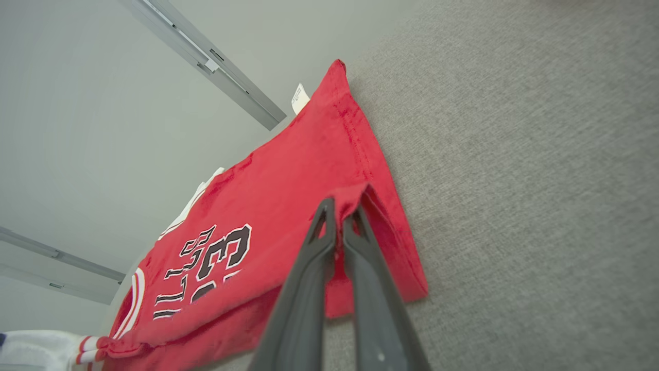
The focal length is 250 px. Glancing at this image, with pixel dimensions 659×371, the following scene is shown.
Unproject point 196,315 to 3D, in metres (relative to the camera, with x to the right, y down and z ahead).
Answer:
(-0.097, 0.097, 0.185)

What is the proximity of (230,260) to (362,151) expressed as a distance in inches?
6.10

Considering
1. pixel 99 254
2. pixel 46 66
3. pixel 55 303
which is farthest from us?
pixel 99 254

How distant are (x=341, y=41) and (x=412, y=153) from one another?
549 millimetres

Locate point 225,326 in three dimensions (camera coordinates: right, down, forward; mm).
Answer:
(-72, 99, 175)

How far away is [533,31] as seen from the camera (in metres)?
0.157

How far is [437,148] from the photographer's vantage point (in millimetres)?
156

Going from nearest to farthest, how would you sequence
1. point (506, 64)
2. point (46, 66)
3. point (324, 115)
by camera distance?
point (506, 64), point (324, 115), point (46, 66)

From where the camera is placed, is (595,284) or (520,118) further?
(520,118)

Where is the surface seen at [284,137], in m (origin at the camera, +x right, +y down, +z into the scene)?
(-0.053, -0.057, 0.309)

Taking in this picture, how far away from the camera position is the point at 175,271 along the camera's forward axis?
298 millimetres

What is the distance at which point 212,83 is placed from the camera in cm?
64.7

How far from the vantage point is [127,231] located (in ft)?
3.143

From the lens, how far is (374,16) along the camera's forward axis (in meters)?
0.580

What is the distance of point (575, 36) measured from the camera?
0.136 metres

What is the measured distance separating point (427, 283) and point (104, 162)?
982 millimetres

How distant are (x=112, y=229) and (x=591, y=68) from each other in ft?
4.197

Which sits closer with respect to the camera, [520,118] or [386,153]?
[520,118]

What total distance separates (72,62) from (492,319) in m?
0.898

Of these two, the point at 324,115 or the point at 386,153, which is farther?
the point at 324,115

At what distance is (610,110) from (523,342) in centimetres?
10.9

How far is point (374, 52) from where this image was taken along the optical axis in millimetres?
306

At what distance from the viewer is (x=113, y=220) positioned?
0.916m
